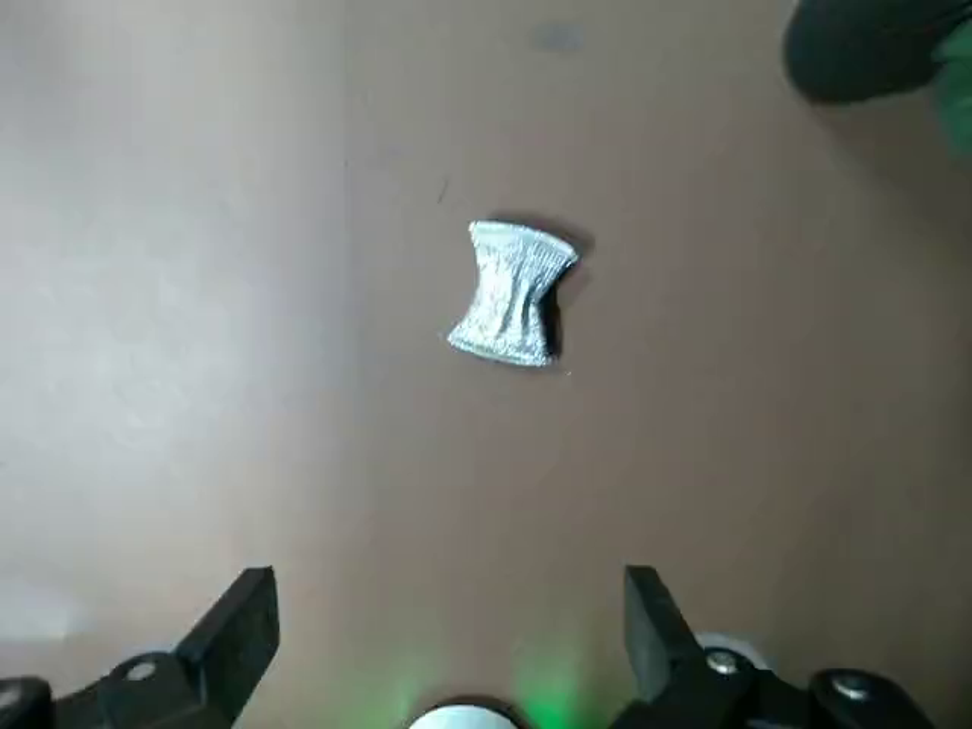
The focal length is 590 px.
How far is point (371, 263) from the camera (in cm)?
53.2
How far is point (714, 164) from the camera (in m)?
0.501
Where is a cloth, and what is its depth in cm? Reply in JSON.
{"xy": [514, 293], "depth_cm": 51.1}
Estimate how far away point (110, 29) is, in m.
0.486
